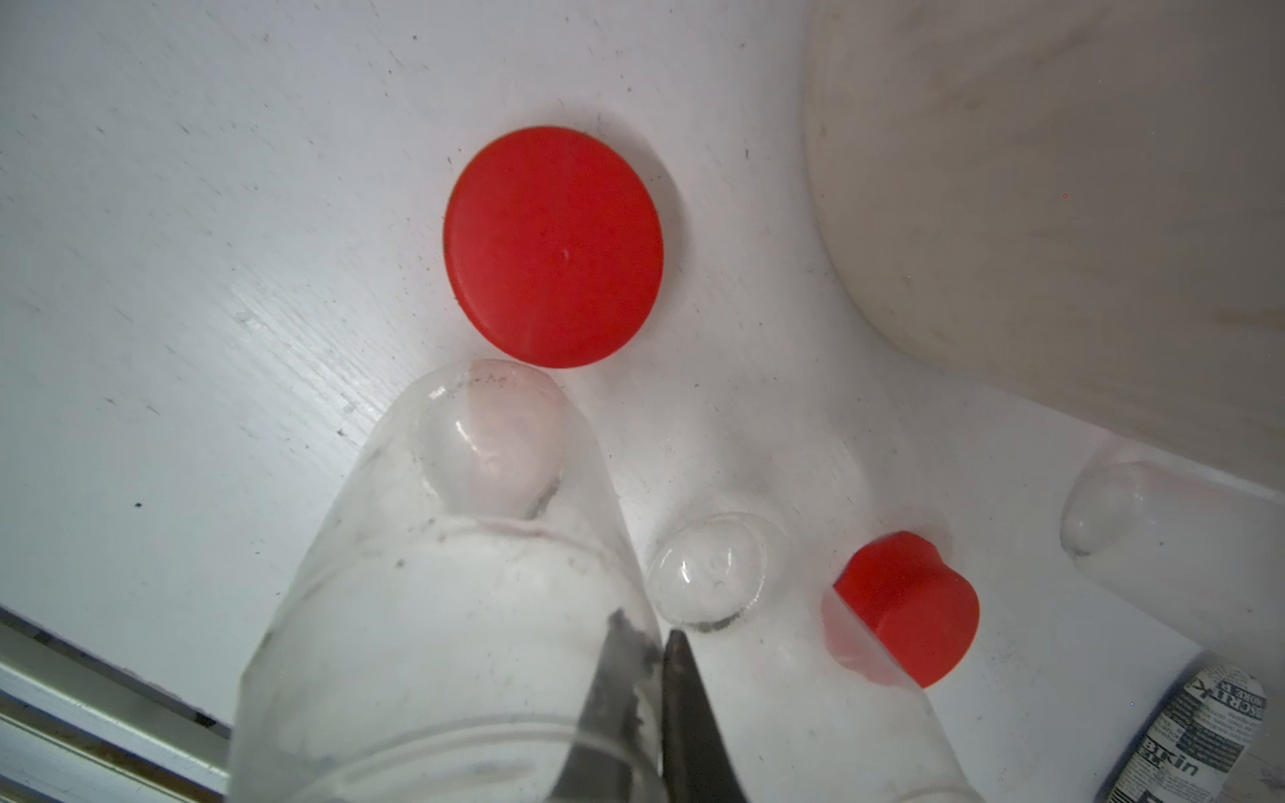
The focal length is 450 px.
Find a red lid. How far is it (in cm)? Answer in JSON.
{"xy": [551, 232], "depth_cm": 12.9}
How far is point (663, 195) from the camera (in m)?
0.162
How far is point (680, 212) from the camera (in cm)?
16.5
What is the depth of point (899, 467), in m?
0.224
